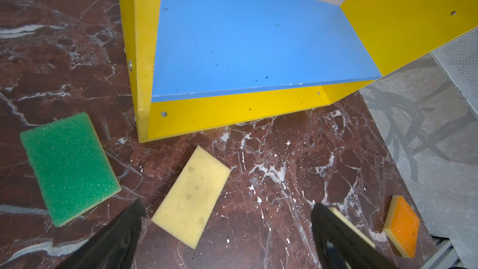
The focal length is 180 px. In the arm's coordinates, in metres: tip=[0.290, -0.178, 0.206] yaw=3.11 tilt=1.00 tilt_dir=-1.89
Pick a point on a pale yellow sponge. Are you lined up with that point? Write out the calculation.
Pale yellow sponge: pixel (182, 214)
Spot straight below the gripper: (171, 212)
Offset right in the picture ≈ 0.016 m
Offset up in the picture ≈ -0.002 m
Picture right, in the arm's axes = (cos(yaw), sin(yaw)) = (cos(3.11), sin(3.11)) = (-1.000, 0.032)
Picture up, in the arm's axes = (-sin(yaw), cos(yaw)) = (-0.032, -1.000)
Move = offset right × picture right + offset up × picture up = 0.016 × (-1.000, 0.032) + (-0.002) × (-0.032, -1.000) = (-0.016, 0.003) m
New position = tip + move = (0.290, -0.178) + (-0.016, 0.003) = (0.274, -0.175) m
Distance to move = √((-0.016)² + 0.003²) = 0.016 m
Lined up (within 0.02 m)? 0.016 < 0.02, so yes
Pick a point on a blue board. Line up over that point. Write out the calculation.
Blue board: pixel (245, 37)
Spot straight below the gripper: (171, 212)
Offset right in the picture ≈ 0.057 m
Offset up in the picture ≈ 0.210 m
Picture right, in the arm's axes = (cos(yaw), sin(yaw)) = (cos(3.11), sin(3.11)) = (-1.000, 0.032)
Picture up, in the arm's axes = (-sin(yaw), cos(yaw)) = (-0.032, -1.000)
Move = offset right × picture right + offset up × picture up = 0.057 × (-1.000, 0.032) + 0.210 × (-0.032, -1.000) = (-0.064, -0.208) m
New position = tip + move = (0.290, -0.178) + (-0.064, -0.208) = (0.226, -0.386) m
Distance to move = √((-0.064)² + (-0.208)²) = 0.218 m
Lined up before moving (within 0.02 m)? 0.218 ≥ 0.02, so no
